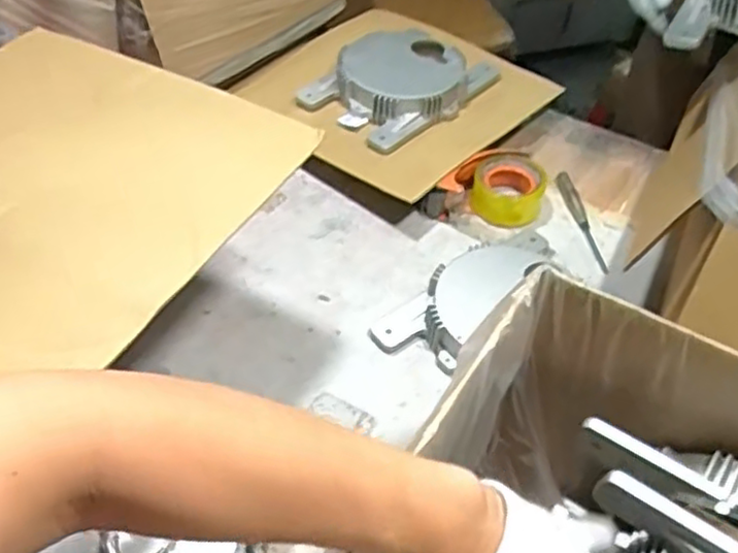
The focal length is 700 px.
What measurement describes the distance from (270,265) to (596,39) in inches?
77.97

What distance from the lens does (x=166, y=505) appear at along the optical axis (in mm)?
283

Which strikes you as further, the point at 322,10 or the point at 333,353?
the point at 322,10

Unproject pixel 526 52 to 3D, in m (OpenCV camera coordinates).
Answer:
(0.554, -0.791, 2.483)

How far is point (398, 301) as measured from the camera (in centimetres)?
84.6

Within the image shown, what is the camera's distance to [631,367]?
1.663ft

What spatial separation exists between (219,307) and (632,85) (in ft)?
2.60

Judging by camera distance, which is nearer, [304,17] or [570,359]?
[570,359]

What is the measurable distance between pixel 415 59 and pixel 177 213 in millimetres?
580

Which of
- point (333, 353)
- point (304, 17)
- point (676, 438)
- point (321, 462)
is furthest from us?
point (304, 17)

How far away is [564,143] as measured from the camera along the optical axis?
3.539ft

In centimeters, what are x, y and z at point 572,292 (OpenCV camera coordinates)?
(14.4, 1.1, 49.7)

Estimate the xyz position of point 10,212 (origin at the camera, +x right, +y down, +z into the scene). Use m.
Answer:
(-0.301, -0.054, 0.592)

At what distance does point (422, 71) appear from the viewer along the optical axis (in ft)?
3.37

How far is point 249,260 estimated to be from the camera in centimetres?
88.8

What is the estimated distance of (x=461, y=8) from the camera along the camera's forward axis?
1660 millimetres

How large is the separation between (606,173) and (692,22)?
271 millimetres

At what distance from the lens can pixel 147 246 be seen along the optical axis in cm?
56.6

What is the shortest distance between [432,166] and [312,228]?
0.18 metres

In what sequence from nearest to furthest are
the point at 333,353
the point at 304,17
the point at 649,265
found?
the point at 333,353 → the point at 649,265 → the point at 304,17

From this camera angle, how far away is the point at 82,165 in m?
0.62

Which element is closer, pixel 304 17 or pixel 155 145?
pixel 155 145

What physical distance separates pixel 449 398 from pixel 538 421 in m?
0.17
